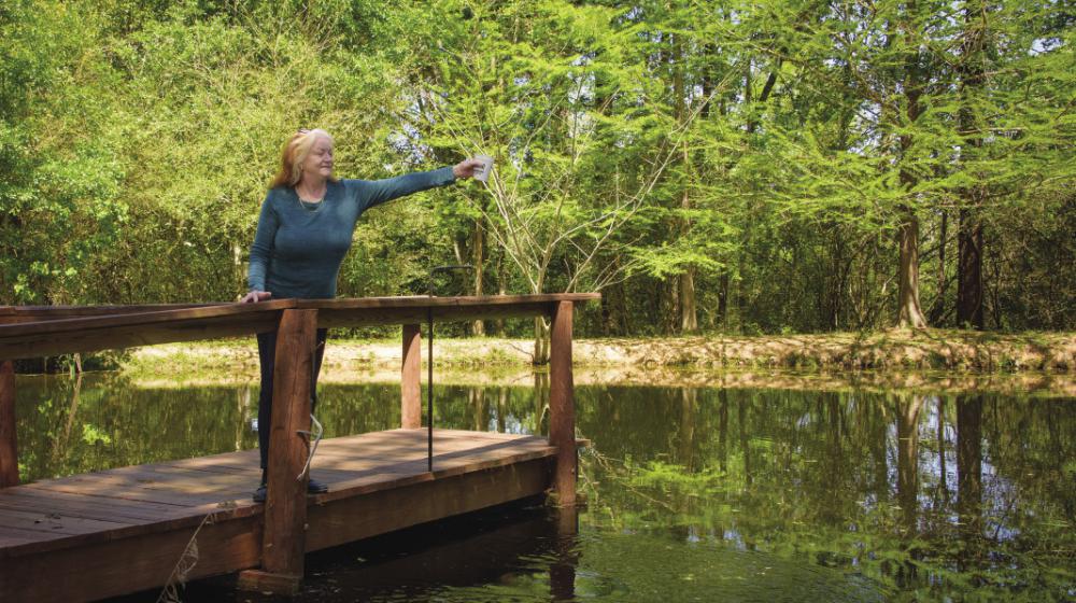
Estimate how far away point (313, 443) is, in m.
4.512
